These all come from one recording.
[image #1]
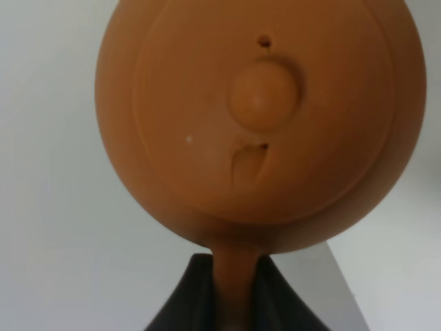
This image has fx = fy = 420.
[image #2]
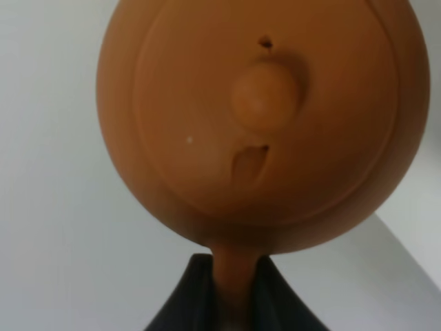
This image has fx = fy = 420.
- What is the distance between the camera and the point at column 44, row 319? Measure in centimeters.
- 33.1 cm
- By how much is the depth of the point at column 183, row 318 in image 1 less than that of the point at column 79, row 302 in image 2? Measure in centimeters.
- 25.6 cm
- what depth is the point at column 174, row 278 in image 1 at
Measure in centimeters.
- 32.1 cm
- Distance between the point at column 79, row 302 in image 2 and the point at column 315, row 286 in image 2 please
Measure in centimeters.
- 18.8 cm
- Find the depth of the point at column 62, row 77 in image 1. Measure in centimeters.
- 30.5 cm
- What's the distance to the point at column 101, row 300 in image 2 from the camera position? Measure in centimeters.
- 33.0 cm
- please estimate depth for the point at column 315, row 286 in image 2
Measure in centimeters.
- 34.7 cm
